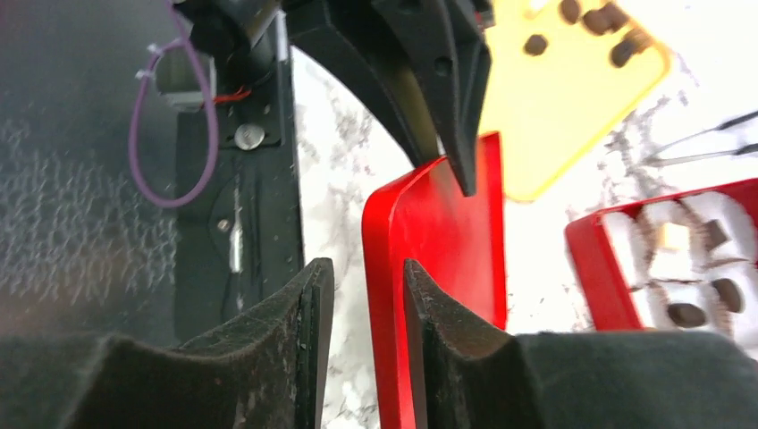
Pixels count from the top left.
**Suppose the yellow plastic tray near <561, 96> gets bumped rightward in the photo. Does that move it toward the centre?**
No

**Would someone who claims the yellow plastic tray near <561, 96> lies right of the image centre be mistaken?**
No

